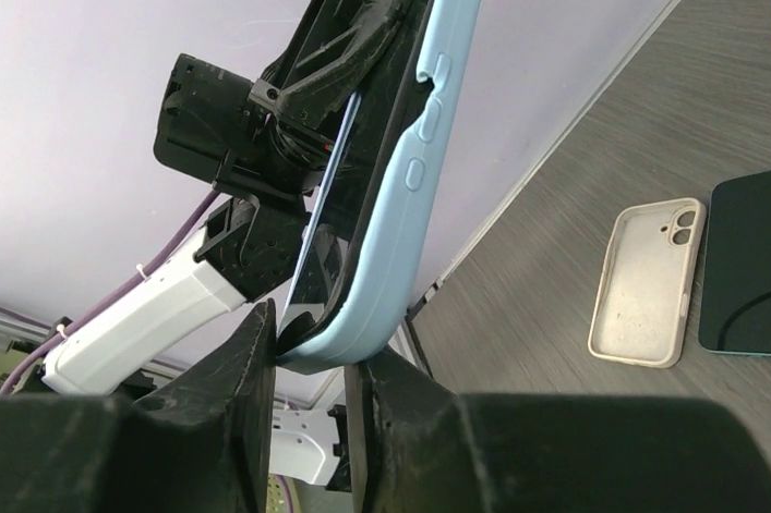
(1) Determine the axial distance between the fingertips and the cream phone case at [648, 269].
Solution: 18.1 centimetres
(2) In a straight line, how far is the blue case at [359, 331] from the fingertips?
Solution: 5.3 centimetres
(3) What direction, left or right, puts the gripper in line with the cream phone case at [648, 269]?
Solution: right
